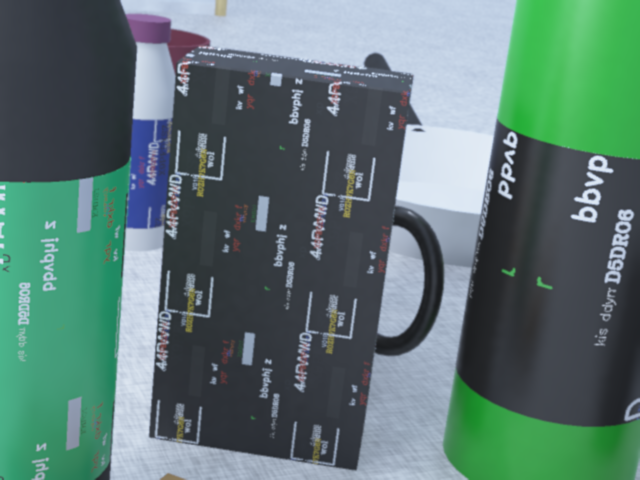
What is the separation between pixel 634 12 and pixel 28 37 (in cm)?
22.1

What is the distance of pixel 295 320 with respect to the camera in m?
0.48

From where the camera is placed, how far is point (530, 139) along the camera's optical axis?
0.46 metres

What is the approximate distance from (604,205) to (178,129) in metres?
0.17

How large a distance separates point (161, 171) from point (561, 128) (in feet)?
1.10

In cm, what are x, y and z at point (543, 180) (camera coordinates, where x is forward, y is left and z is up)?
(45.5, -8.8, 2.3)

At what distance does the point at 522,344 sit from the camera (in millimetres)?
475

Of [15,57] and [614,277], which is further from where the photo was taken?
[614,277]

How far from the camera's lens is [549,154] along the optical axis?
17.76 inches

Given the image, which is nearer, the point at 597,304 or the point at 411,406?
the point at 597,304

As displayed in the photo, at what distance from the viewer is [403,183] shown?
94.0 centimetres

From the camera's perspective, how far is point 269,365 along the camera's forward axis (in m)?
0.49

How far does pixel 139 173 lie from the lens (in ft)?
2.34

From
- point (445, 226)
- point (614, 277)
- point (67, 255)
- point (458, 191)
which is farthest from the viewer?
point (458, 191)

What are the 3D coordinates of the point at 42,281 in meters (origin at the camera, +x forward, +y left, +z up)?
(0.354, 0.085, -0.013)

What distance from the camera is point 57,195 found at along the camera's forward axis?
0.35 metres

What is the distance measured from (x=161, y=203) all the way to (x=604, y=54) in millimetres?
365
